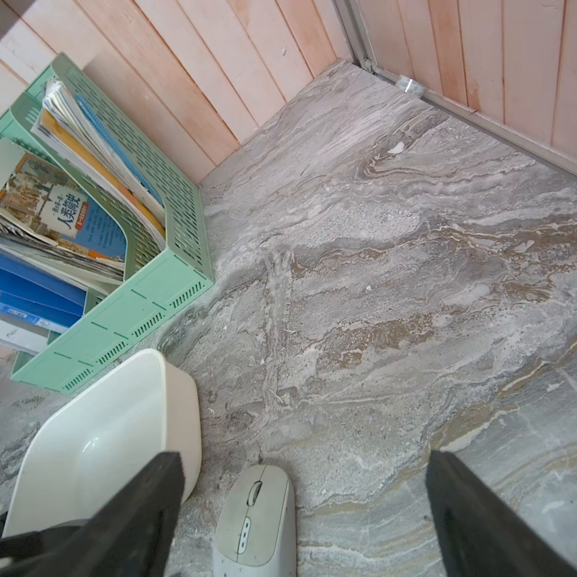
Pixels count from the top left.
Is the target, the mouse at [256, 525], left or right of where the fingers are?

Left.

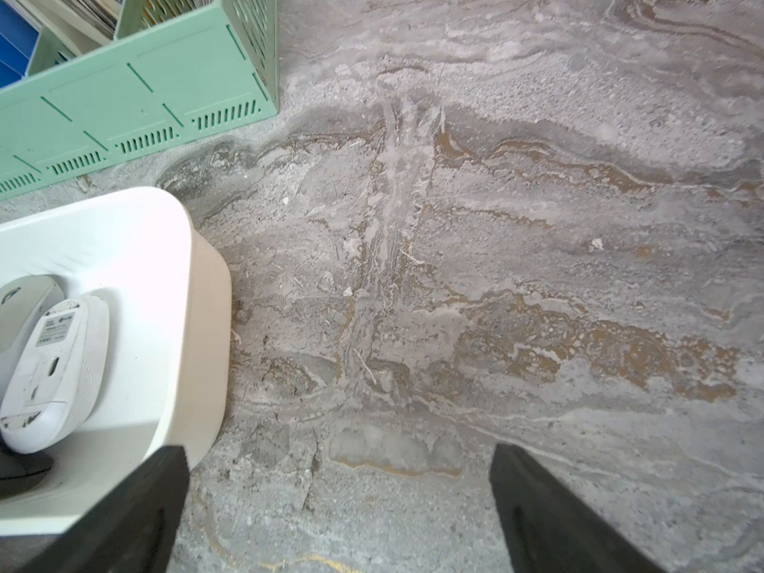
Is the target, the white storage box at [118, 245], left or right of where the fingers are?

Left.

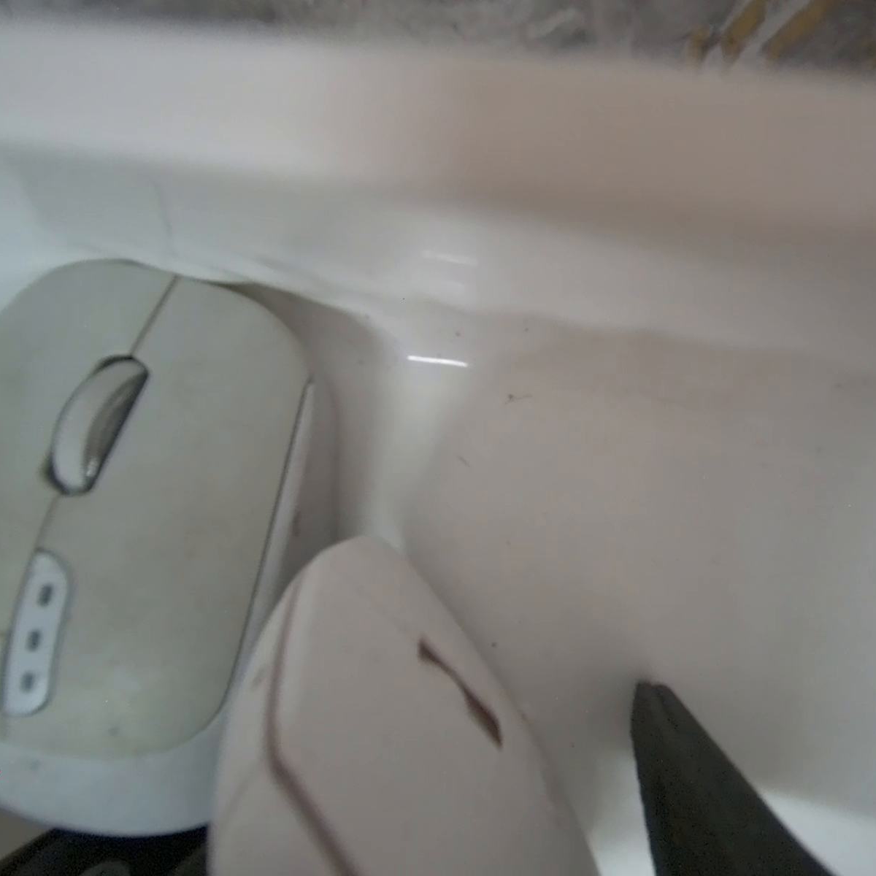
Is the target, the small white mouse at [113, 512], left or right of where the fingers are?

Left.

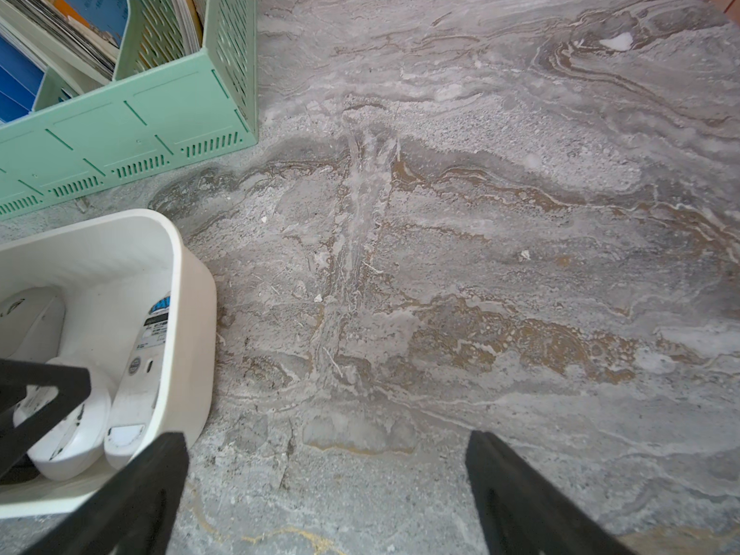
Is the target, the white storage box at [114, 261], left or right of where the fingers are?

Left.

